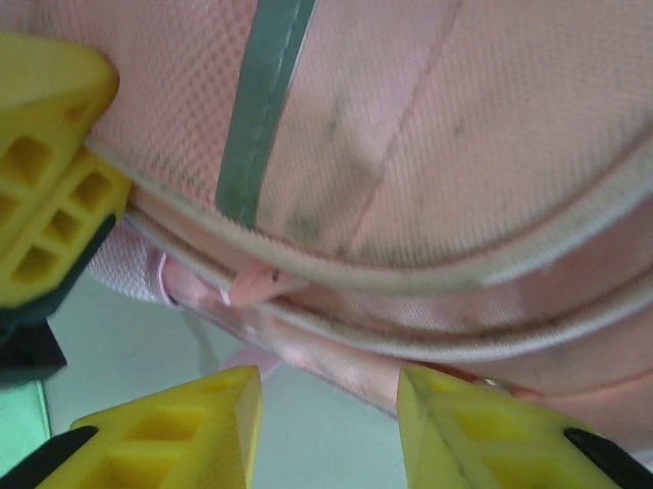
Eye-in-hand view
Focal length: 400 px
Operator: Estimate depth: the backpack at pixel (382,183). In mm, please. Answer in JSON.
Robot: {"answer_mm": 86}
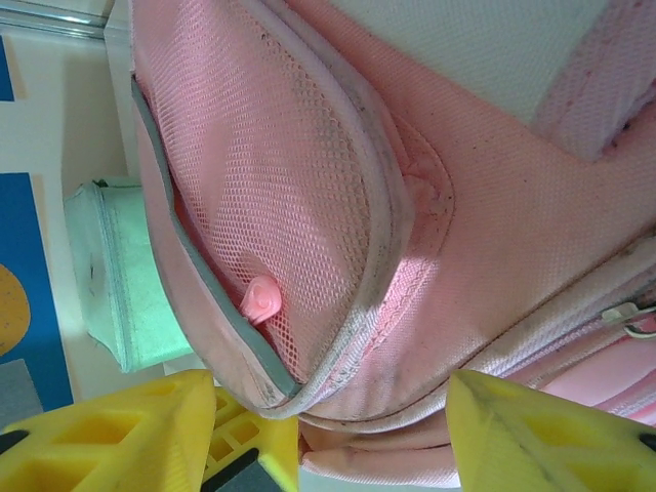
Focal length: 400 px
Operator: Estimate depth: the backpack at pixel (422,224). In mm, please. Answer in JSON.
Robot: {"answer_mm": 105}
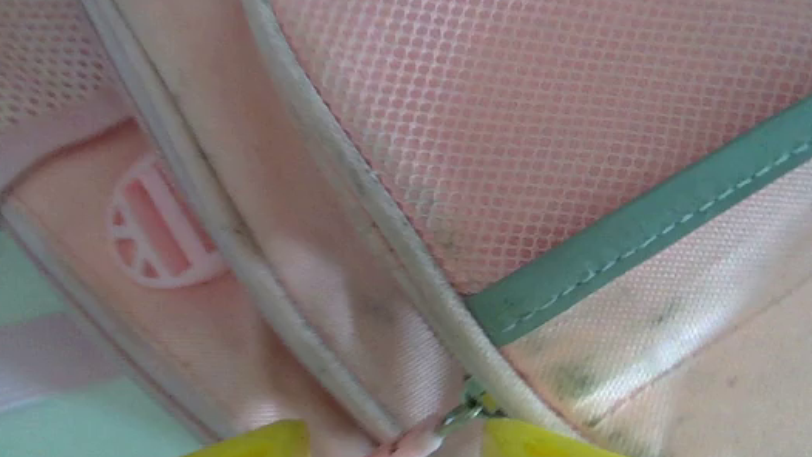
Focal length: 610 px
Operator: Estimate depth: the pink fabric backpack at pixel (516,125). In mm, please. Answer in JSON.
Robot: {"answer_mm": 100}
